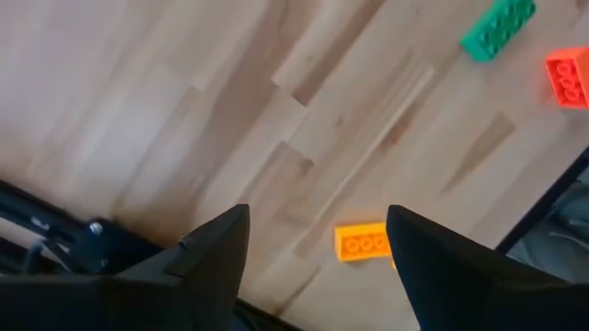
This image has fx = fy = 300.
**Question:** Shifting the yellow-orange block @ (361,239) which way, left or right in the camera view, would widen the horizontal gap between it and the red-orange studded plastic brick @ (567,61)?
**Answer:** left

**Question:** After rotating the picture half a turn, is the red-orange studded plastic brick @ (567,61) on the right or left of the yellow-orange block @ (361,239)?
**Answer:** left

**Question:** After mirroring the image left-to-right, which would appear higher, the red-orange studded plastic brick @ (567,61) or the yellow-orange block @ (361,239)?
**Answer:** the red-orange studded plastic brick

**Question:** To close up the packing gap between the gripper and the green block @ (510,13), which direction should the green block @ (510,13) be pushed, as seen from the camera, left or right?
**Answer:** left

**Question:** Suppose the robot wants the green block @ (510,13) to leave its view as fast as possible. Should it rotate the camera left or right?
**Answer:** left

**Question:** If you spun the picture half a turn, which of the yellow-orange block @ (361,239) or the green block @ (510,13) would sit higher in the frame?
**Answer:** the yellow-orange block

